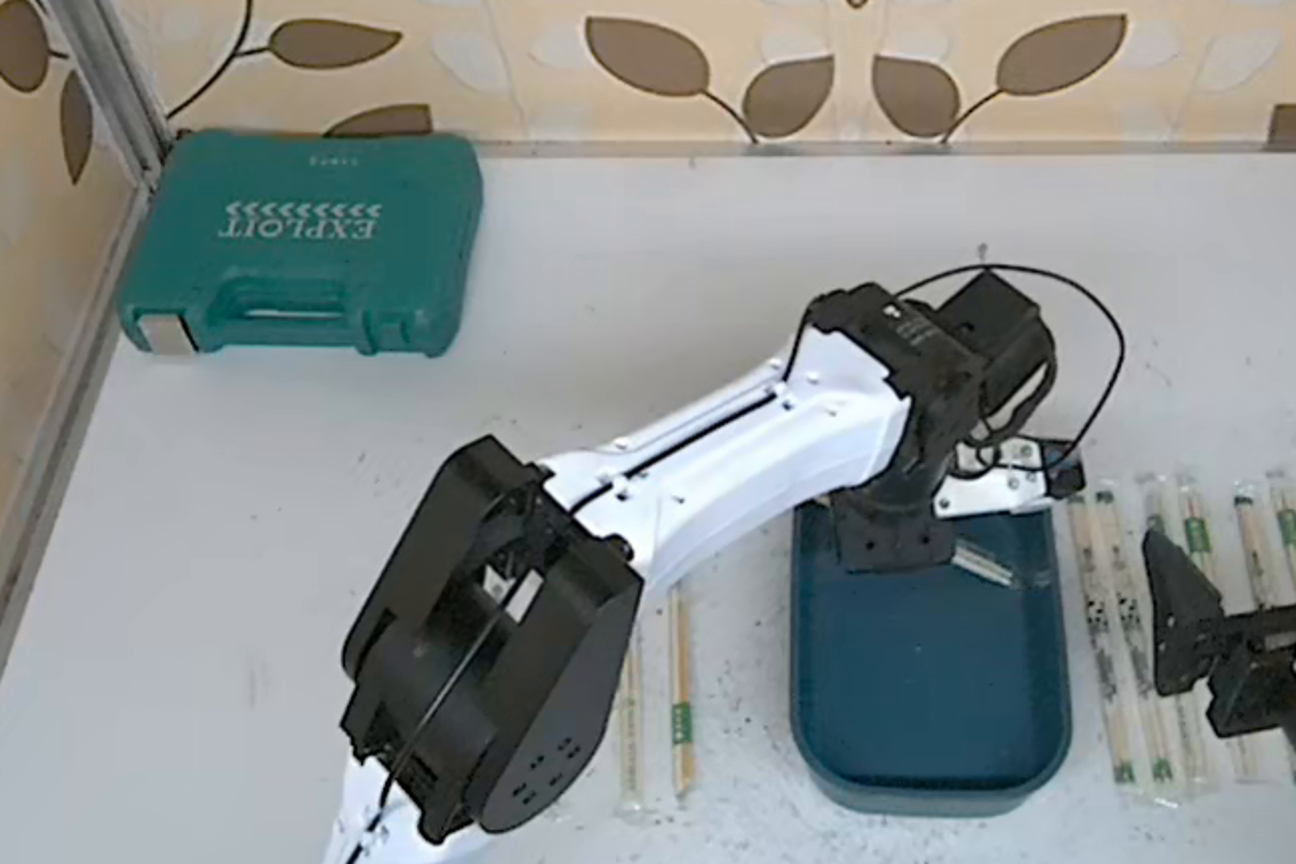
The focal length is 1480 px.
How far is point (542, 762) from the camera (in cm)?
55.7
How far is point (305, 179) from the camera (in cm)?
115.3
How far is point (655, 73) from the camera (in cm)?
119.9
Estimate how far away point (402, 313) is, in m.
1.068
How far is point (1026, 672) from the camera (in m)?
0.930
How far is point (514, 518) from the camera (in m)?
0.573
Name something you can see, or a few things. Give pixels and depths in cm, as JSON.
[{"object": "green plastic tool case", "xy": [360, 243], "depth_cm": 111.0}]
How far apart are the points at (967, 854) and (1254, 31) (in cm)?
67.8
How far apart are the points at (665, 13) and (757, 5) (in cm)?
7.3
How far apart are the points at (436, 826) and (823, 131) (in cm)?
78.3
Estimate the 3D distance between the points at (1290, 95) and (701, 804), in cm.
74.8
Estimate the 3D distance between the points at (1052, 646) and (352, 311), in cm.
54.2
